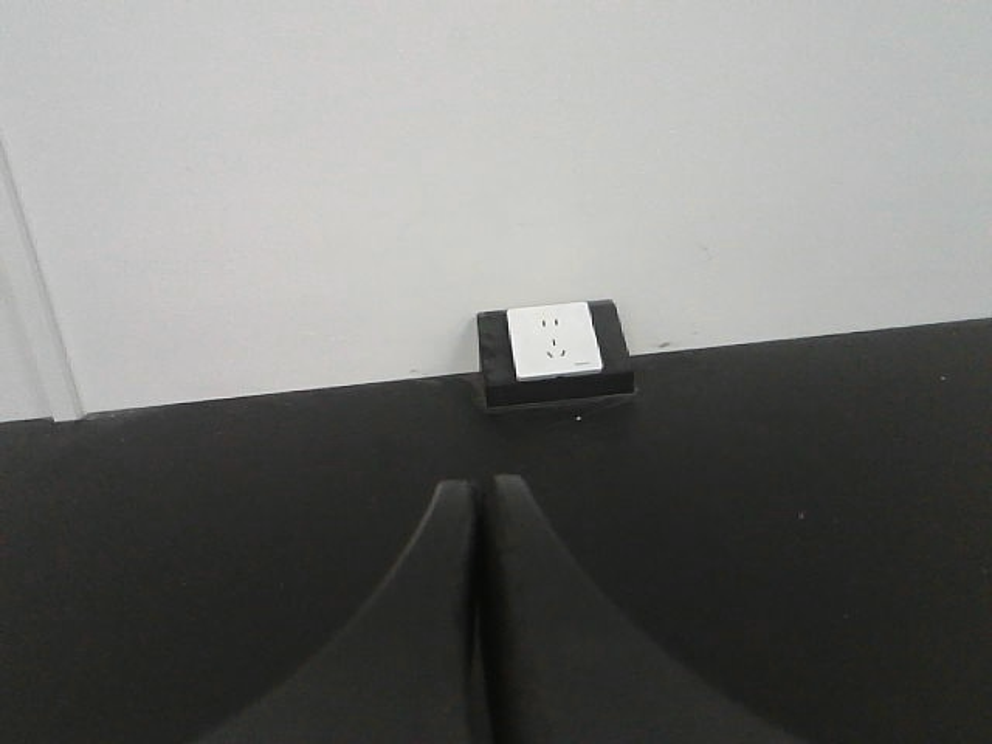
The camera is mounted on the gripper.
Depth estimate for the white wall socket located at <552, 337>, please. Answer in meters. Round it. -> That's 0.76 meters.
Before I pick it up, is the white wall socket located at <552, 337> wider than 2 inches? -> Yes.
